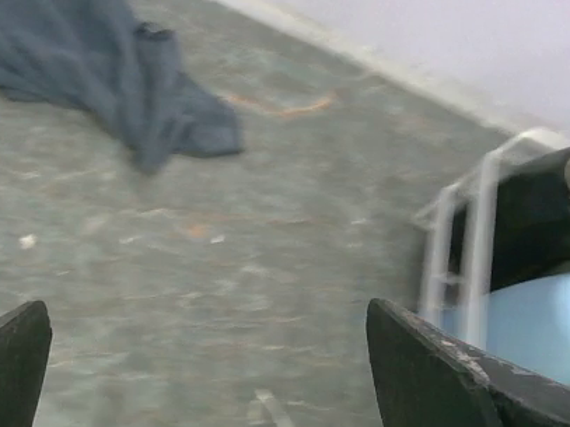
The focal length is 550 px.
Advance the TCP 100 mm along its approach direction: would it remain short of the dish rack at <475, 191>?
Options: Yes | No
Yes
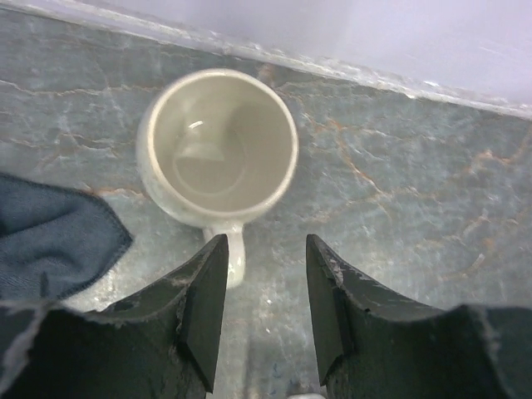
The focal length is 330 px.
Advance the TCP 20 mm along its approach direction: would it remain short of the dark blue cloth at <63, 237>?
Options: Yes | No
Yes
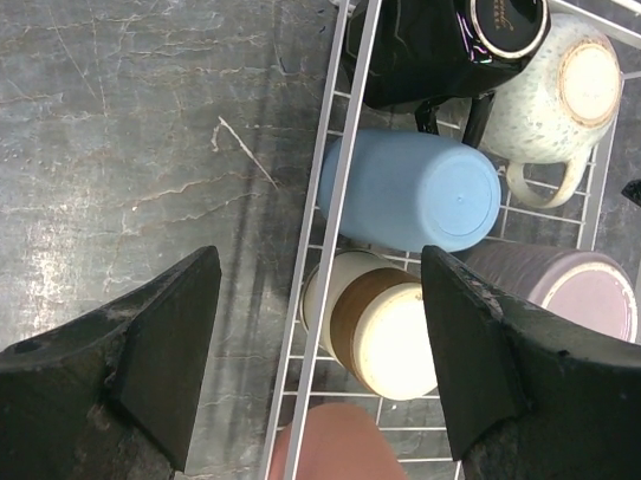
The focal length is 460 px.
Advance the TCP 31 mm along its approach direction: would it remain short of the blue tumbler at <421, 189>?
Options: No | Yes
Yes
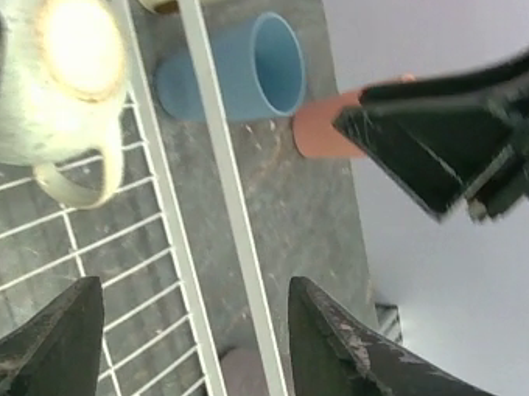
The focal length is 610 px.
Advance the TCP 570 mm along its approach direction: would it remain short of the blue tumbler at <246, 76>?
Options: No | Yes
No
